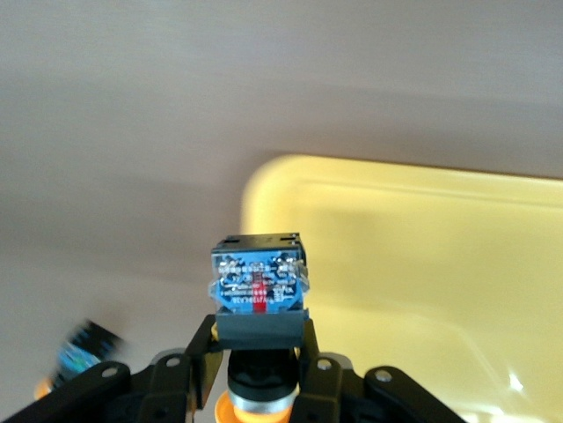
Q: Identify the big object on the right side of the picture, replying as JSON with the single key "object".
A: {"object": "yellow tray"}
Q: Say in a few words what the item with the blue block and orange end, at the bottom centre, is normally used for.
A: Switching an electrical circuit
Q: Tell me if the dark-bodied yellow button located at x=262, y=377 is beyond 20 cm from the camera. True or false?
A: False.
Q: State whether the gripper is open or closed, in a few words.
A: Closed around an object
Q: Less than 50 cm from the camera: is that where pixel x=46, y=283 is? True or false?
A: True.
